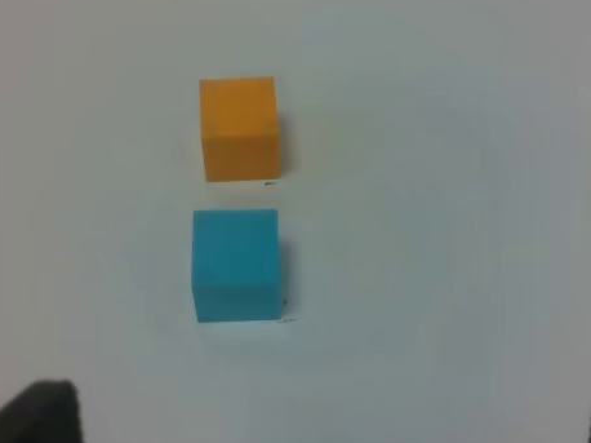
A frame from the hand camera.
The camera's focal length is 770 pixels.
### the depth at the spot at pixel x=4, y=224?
I'd estimate 0.422 m.

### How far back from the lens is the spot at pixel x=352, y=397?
Close to 0.360 m.

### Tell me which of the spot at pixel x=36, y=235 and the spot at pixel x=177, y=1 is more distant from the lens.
I think the spot at pixel x=177, y=1.

